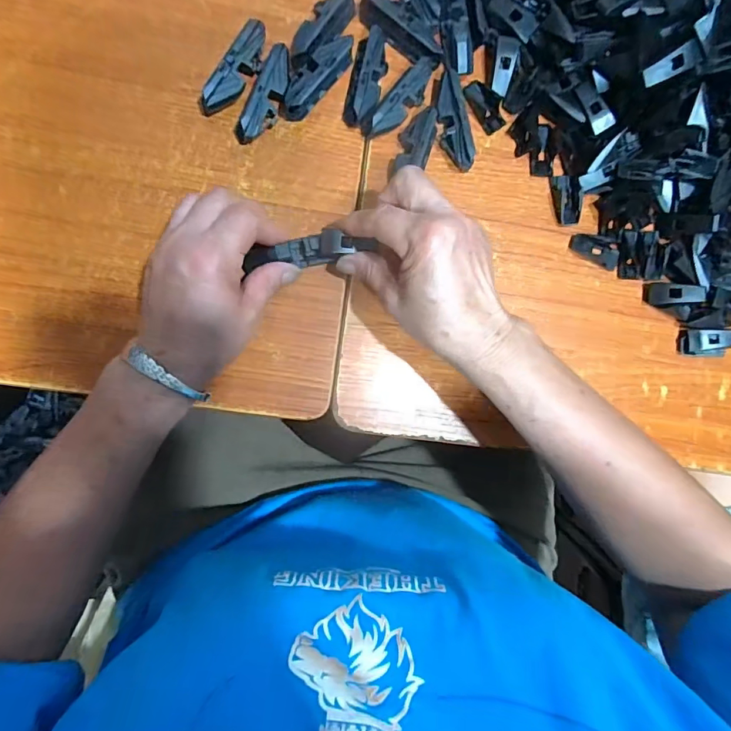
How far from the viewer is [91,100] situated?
0.332 meters

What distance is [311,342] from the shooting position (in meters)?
0.349

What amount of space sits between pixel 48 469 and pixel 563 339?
1.219 ft

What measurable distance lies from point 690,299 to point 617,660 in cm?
29.1

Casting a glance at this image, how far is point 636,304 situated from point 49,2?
50.8cm

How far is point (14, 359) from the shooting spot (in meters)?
0.322

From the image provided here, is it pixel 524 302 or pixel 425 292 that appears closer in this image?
pixel 425 292

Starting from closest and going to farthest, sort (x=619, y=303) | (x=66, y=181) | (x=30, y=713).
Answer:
(x=30, y=713) → (x=66, y=181) → (x=619, y=303)

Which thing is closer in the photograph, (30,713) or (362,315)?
(30,713)

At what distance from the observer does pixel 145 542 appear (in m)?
0.373

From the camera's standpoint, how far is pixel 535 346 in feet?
0.949

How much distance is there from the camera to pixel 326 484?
1.364ft

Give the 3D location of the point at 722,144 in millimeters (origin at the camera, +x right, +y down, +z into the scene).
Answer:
(286, -177, 364)

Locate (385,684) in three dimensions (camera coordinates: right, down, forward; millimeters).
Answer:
(9, 139, 198)

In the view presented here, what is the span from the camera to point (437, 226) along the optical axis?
0.859 ft

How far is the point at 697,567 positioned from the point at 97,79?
0.509 metres

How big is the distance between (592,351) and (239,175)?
31.5 cm

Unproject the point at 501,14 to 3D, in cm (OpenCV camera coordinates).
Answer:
(10.6, -27.2, 35.4)

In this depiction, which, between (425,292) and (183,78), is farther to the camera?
(183,78)

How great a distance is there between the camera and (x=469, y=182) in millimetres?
367

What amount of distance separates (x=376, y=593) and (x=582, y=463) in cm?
14.7

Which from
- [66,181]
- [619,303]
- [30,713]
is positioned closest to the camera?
[30,713]

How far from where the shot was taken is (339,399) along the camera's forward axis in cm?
34.6
